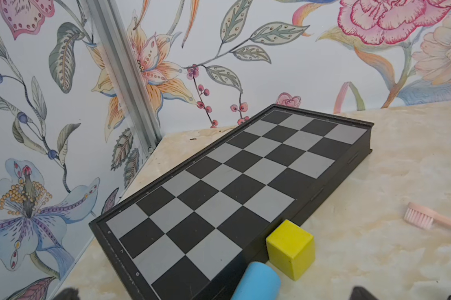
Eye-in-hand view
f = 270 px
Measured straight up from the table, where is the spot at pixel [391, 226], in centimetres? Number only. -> 0.0
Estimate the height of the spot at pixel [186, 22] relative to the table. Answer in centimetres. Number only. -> 17.4
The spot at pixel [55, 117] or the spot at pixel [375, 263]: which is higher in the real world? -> spot at pixel [55, 117]
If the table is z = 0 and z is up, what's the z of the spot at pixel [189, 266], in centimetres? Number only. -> 3.7
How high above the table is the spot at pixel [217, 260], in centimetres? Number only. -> 3.7
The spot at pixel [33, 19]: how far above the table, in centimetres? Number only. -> 23.1
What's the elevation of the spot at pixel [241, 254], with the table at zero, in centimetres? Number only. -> 3.4
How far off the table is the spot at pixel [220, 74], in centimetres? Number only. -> 8.4
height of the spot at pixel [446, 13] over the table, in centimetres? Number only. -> 11.1
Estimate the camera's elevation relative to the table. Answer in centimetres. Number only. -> 21.6
